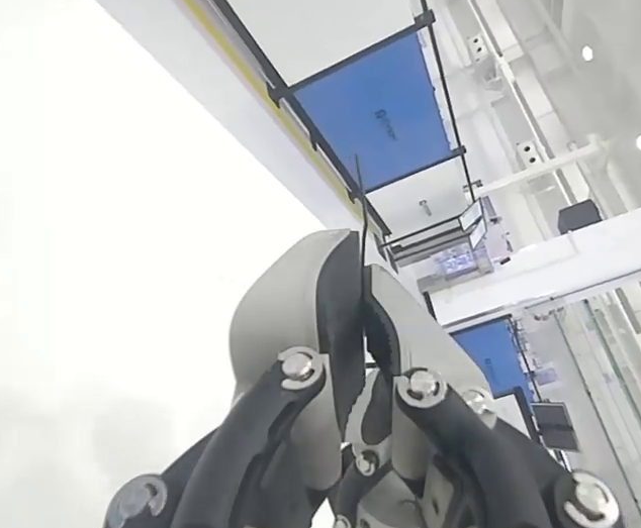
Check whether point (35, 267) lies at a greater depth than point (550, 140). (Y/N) N
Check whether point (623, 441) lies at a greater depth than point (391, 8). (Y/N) Y
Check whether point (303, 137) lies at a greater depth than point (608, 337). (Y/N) N
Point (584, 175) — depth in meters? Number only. 4.68
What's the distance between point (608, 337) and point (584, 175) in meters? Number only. 1.76
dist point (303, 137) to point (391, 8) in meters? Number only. 0.97
